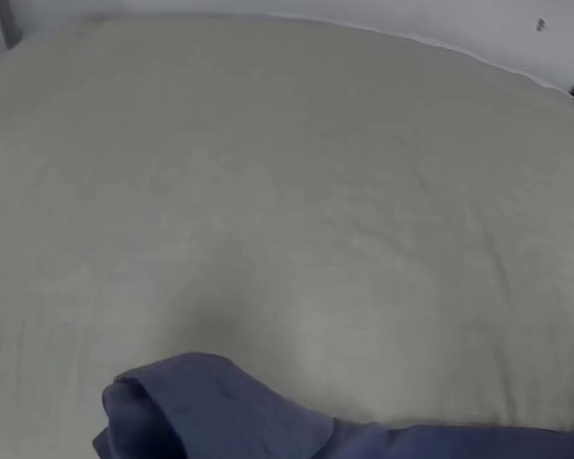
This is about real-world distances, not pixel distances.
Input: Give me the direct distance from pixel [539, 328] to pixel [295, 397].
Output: ~28.5 centimetres
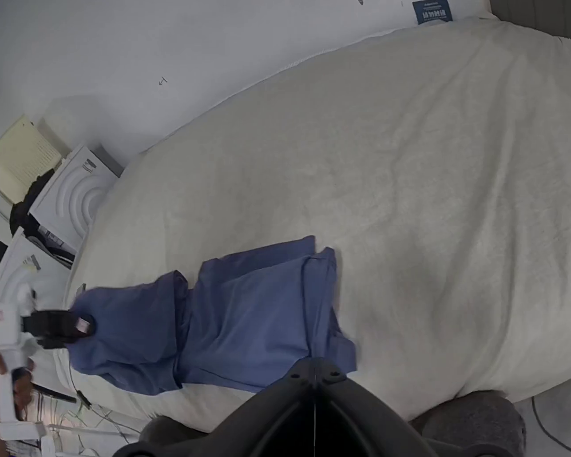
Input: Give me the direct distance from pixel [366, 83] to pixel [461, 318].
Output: ~52.1 centimetres
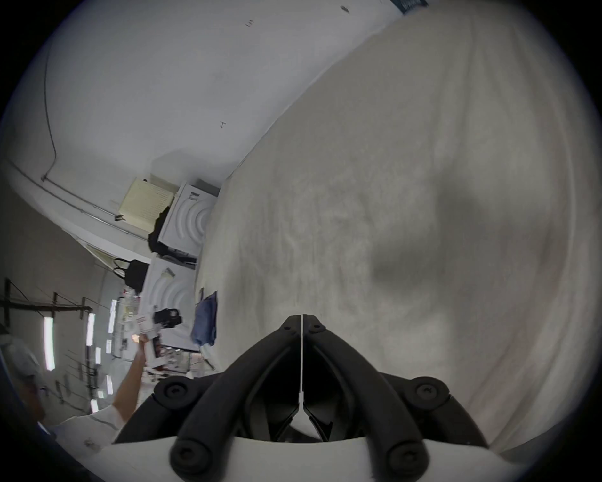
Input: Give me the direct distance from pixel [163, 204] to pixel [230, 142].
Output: ~83.3 centimetres
